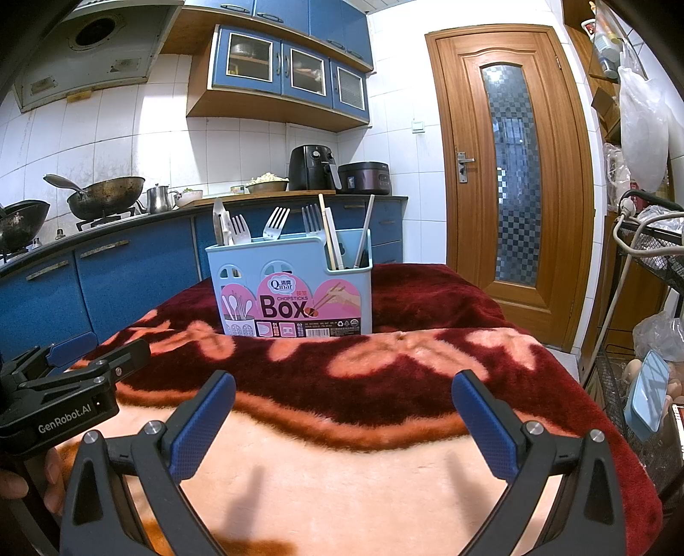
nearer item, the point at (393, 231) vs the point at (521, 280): the point at (521, 280)
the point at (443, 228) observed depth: 4.7 ft
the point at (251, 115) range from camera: 3.6 ft
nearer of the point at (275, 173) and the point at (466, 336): the point at (466, 336)
